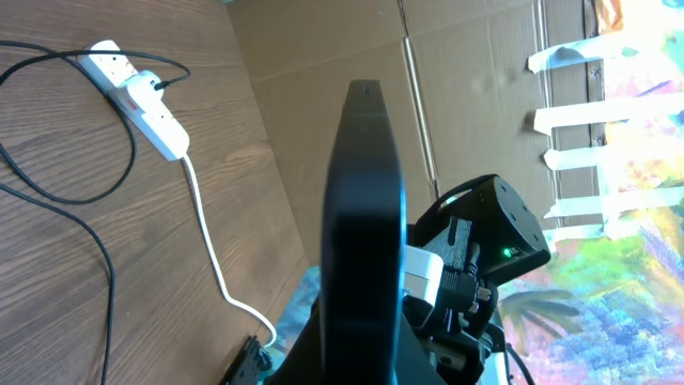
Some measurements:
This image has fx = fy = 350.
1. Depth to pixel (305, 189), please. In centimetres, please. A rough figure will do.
106 centimetres
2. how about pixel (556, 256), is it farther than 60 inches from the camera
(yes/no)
no
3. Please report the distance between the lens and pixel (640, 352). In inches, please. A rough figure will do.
40 inches
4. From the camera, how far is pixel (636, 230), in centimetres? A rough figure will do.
91 centimetres
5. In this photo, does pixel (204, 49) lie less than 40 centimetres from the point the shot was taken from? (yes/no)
no
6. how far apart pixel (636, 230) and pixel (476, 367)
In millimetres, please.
1006 millimetres
